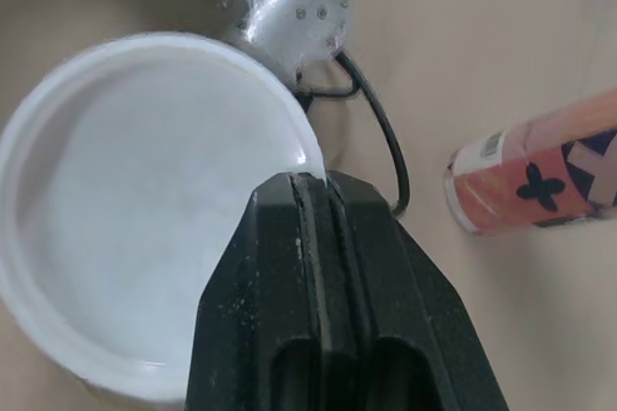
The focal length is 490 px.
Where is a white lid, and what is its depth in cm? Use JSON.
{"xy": [128, 166], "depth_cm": 10.4}
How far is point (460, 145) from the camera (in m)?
0.346
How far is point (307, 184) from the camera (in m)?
0.084
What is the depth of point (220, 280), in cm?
6.5
